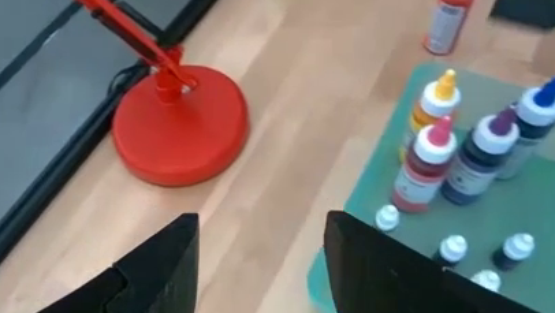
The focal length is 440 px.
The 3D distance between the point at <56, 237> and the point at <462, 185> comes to 38.0 centimetres.
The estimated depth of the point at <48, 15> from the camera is 197.6 centimetres.
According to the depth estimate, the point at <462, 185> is 39.7 centimetres from the camera.
